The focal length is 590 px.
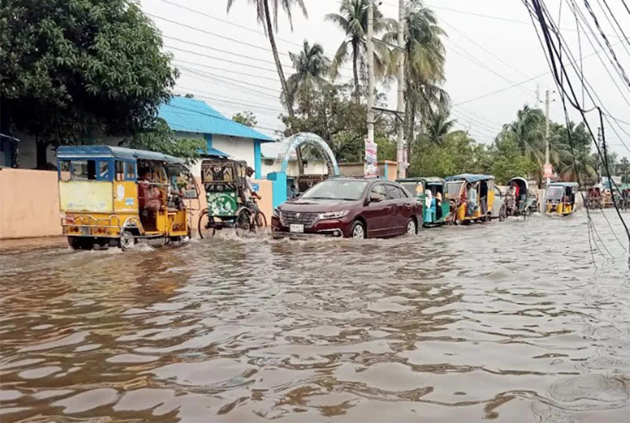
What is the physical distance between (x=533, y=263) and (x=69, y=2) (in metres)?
13.0

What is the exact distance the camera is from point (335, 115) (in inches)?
1287

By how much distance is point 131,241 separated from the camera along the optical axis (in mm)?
11266

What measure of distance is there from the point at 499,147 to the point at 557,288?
127 feet

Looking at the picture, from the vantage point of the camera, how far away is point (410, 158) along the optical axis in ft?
122

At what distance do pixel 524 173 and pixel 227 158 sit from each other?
3150 cm

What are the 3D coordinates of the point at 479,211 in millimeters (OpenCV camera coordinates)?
(6601, -13, 23828)

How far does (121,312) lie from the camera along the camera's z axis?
5770 mm

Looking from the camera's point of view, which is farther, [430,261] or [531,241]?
[531,241]

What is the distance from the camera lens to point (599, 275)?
825 centimetres

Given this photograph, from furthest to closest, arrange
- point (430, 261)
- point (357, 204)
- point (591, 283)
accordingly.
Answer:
point (357, 204) → point (430, 261) → point (591, 283)

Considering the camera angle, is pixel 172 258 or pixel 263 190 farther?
pixel 263 190

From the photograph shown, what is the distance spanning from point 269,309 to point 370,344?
162cm

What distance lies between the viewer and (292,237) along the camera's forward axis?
12328 millimetres

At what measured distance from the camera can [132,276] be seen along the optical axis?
26.7 feet

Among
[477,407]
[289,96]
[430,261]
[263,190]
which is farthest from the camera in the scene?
[289,96]

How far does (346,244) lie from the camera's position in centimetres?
1160

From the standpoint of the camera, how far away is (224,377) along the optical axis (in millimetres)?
3783

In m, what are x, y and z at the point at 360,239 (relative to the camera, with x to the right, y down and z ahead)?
(0.96, 0.58, 12.37)

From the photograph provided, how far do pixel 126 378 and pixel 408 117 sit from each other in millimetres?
32889

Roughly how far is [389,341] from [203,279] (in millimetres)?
3916

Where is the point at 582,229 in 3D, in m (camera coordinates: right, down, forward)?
(8.54, 0.57, 18.94)

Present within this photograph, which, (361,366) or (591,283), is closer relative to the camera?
(361,366)
